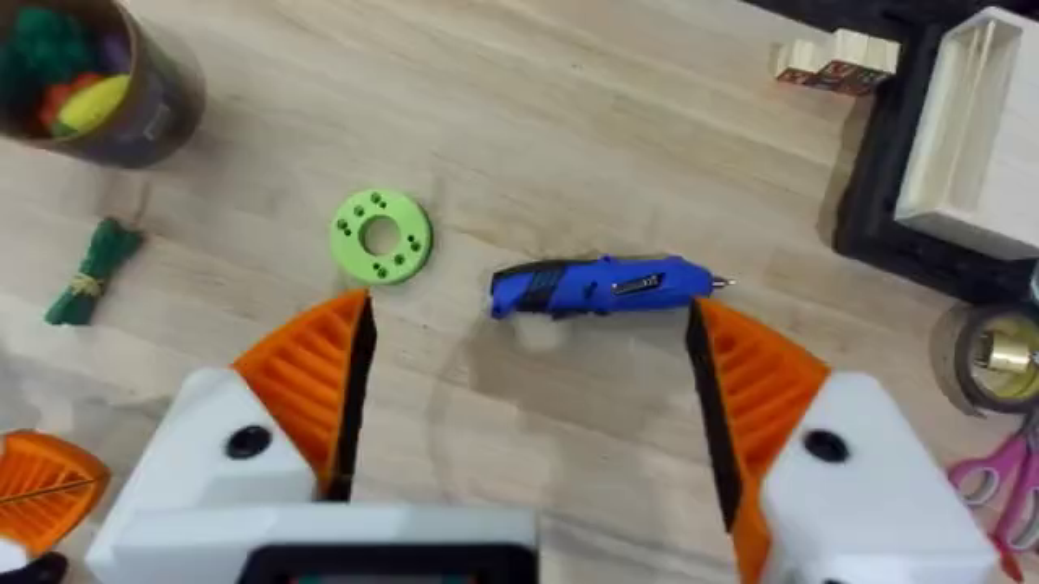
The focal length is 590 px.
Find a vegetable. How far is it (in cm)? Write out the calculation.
Pixel: (96, 270)
Opposite edges: (67, 323), (125, 225)
Apparent size = sqrt((125 - 67)^2 + (323 - 225)^2) = 114 px
Real size: about 9.6 cm
Depth = focal length * real size / apparent size = 590 * 9.6 / 114 = 49.7 cm
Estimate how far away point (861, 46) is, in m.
0.54
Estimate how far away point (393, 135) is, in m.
0.56
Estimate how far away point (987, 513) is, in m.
0.57
